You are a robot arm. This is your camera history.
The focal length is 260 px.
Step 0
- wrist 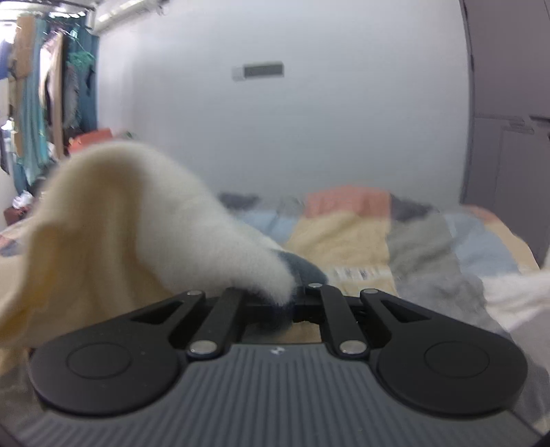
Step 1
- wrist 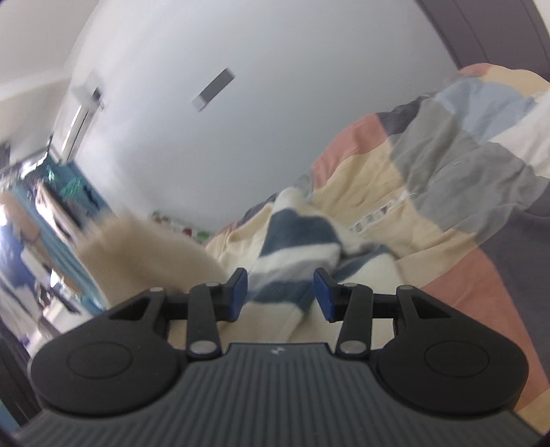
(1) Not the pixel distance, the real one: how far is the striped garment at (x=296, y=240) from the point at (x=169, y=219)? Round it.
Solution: Taking depth into account, the striped garment at (x=296, y=240) and the point at (x=169, y=219) are 204 centimetres apart.
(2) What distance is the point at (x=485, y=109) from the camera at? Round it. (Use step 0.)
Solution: The camera is separated from the point at (x=485, y=109) by 107 centimetres.
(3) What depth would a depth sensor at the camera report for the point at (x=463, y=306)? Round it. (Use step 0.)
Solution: The point at (x=463, y=306) sits 29 centimetres from the camera.
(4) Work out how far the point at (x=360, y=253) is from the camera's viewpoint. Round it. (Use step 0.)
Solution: From where the picture was taken, the point at (x=360, y=253) is about 47 centimetres away.
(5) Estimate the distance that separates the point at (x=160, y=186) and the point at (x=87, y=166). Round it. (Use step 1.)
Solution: The 3D distance between the point at (x=160, y=186) and the point at (x=87, y=166) comes to 100 centimetres.
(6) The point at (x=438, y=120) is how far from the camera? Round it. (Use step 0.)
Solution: The point at (x=438, y=120) is at a depth of 136 centimetres.
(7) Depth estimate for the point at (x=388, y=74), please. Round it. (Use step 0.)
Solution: Looking through the camera, the point at (x=388, y=74) is about 133 centimetres away.
